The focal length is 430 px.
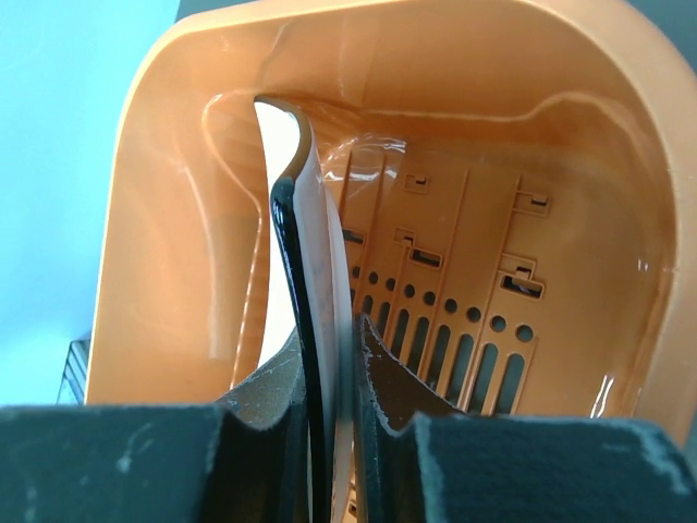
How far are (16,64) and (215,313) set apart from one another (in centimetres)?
45.6

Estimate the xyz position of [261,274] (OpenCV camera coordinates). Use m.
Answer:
(-0.070, 0.007, 0.347)

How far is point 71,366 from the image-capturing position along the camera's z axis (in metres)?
0.756

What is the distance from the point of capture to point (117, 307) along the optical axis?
266 millimetres

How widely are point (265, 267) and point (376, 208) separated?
104 mm

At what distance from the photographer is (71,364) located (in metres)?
0.757

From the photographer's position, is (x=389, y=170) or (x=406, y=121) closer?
(x=406, y=121)

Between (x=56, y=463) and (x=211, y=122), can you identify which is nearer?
(x=56, y=463)

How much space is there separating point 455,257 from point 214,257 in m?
0.171

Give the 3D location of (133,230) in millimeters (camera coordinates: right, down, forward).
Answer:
(-132, -21, 261)

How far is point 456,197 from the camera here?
271 mm

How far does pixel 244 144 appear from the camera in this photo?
287 millimetres

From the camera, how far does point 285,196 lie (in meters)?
0.084

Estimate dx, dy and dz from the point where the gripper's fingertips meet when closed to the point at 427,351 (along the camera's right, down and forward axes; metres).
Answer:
(0.057, 0.038, 0.137)

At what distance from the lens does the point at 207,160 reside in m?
0.279

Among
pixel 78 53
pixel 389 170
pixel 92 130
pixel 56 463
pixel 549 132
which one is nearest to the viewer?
pixel 56 463

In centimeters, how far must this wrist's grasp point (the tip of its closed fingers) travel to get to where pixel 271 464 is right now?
10.1

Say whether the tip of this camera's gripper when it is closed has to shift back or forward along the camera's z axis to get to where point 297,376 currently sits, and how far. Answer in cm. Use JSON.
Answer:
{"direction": "back", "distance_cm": 5.8}

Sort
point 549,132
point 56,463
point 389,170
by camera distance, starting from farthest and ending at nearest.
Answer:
point 389,170
point 549,132
point 56,463

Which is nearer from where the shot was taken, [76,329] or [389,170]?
[389,170]

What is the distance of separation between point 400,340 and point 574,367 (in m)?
0.112

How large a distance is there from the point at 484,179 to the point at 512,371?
4.58 inches

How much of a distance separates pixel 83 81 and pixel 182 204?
0.432 meters

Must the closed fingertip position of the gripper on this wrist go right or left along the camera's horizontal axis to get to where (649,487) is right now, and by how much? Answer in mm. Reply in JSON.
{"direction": "right", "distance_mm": 25}

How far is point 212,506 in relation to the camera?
3.0 cm

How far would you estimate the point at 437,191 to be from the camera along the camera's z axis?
280 millimetres

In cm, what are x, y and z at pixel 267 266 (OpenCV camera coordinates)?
(-6.6, 0.1, 34.8)
